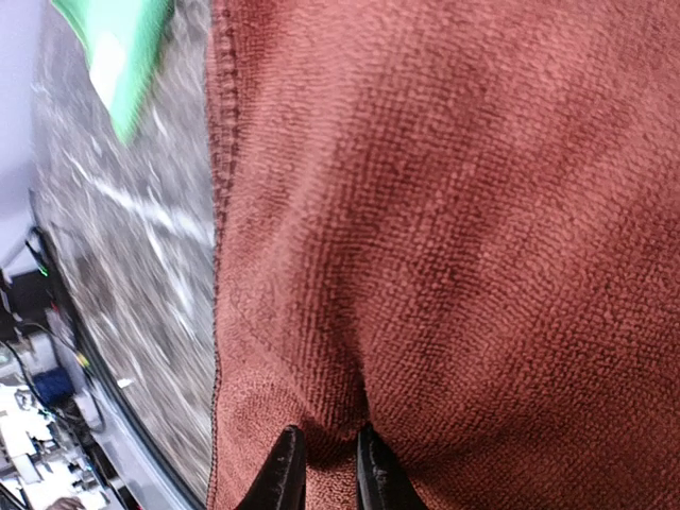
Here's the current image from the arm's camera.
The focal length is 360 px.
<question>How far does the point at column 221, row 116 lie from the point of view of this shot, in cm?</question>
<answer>9.1 cm</answer>
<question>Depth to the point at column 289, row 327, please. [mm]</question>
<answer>82 mm</answer>
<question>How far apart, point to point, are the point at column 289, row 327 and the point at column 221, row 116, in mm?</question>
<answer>58 mm</answer>
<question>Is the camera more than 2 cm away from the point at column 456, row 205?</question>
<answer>Yes</answer>
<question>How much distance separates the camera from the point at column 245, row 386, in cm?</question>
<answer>10.2 cm</answer>
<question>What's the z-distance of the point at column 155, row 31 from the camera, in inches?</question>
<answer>4.4 in</answer>
